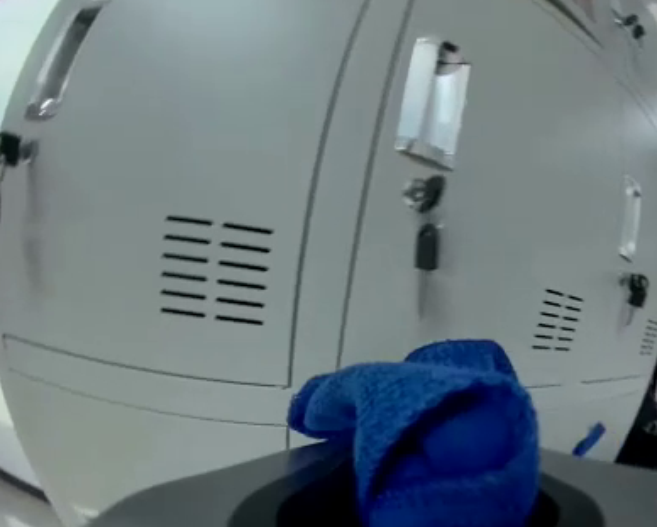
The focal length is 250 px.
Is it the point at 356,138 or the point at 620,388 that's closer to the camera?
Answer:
the point at 356,138
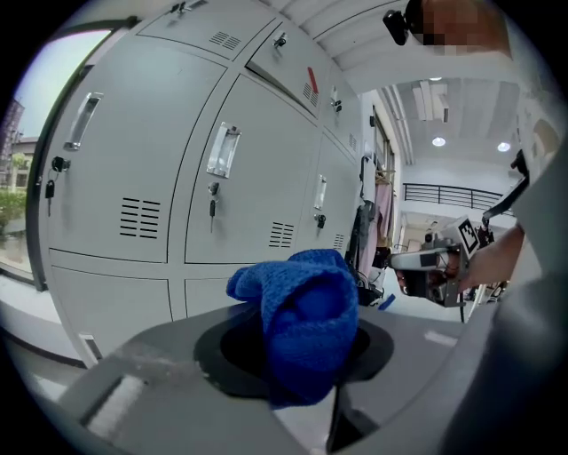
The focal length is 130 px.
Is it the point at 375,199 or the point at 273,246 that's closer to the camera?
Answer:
the point at 273,246
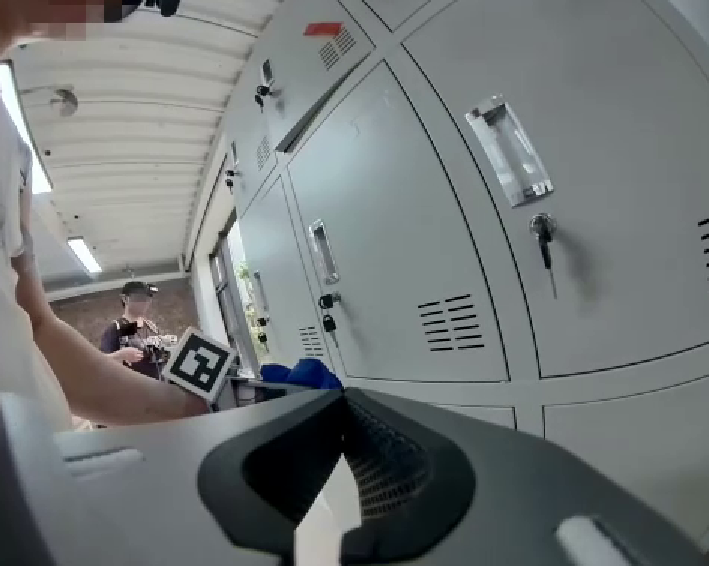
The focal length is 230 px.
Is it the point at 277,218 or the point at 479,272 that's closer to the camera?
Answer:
the point at 479,272
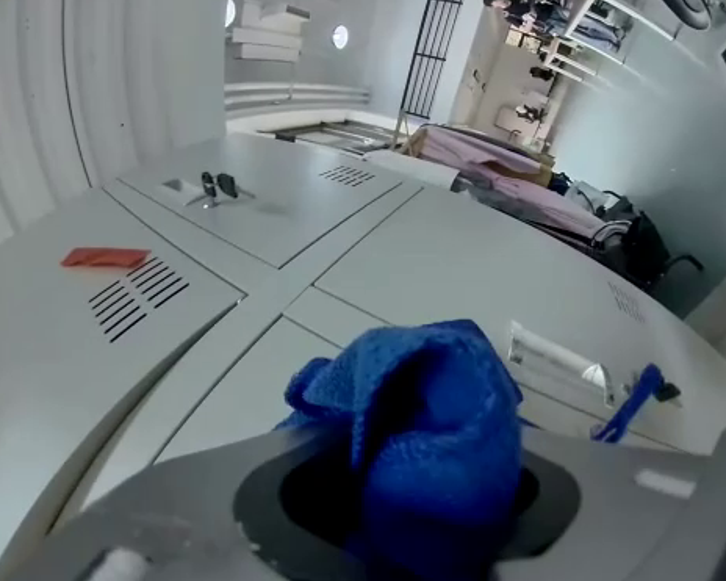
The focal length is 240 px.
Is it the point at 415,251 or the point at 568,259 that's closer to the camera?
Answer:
the point at 415,251
